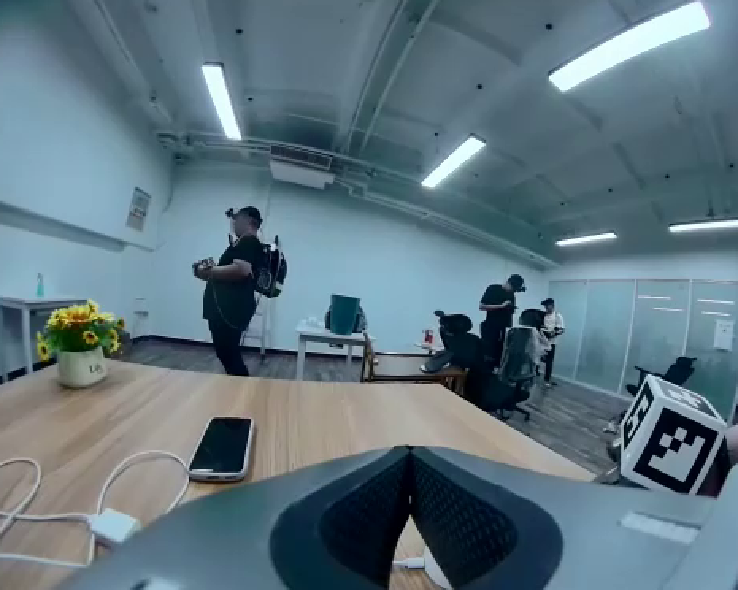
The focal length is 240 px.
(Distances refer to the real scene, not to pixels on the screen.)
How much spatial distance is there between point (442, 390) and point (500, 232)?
193.42 inches

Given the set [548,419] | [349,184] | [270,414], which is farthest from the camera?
[349,184]

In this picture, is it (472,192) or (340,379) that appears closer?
(340,379)

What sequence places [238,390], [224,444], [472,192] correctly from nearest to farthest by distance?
1. [224,444]
2. [238,390]
3. [472,192]

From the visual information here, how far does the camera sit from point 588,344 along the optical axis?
3.707m

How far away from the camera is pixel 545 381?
12.142 ft

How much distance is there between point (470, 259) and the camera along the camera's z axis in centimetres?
468.0

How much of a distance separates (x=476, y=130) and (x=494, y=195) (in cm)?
187.5

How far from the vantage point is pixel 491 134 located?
287.5 centimetres

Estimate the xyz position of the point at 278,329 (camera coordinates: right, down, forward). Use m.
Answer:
(-1.459, 0.521, 3.787)

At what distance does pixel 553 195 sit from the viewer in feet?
12.376

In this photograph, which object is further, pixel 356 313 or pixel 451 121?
pixel 451 121

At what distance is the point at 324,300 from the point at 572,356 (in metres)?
5.279

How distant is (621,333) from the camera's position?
3.080 metres

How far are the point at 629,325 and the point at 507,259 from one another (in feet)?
9.735

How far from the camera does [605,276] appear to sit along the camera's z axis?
3676mm

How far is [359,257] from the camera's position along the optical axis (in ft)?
13.660

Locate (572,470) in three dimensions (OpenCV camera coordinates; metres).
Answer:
(0.355, 0.305, 0.261)

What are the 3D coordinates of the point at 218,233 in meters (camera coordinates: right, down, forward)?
(-2.409, -1.014, 3.631)

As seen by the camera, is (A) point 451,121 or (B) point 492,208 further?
(B) point 492,208

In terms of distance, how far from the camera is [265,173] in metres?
3.875

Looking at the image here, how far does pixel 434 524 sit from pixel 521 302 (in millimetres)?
6080

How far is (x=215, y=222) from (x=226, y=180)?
2.479 ft
